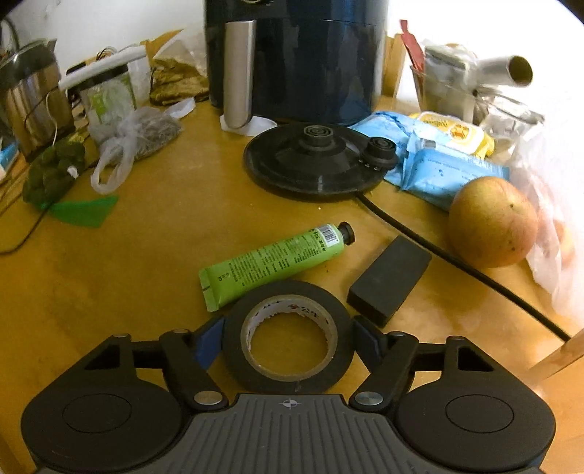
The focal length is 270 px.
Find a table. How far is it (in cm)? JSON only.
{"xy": [153, 233], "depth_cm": 20.5}
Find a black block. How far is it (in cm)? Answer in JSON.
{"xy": [389, 279], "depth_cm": 16.8}
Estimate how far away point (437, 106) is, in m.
0.291
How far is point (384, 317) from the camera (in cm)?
15.3
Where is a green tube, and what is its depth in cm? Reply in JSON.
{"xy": [274, 261], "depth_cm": 17.3}
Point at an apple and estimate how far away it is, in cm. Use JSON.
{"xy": [493, 222], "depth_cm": 15.3}
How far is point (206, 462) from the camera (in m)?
0.036
